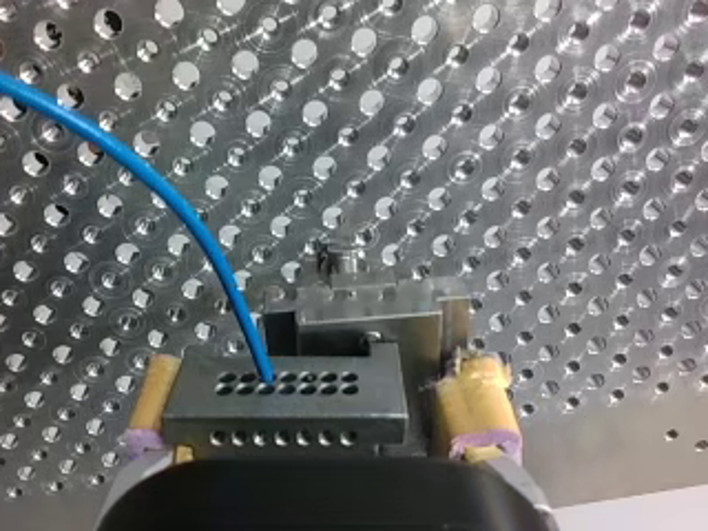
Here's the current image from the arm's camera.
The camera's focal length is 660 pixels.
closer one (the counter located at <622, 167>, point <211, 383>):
point <211, 383>
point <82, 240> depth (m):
0.24
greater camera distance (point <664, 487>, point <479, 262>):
point <664, 487>
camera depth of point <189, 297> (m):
0.26
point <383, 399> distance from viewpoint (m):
0.11
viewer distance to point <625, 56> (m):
0.23
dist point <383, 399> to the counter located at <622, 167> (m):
0.18
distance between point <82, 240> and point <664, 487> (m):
0.29
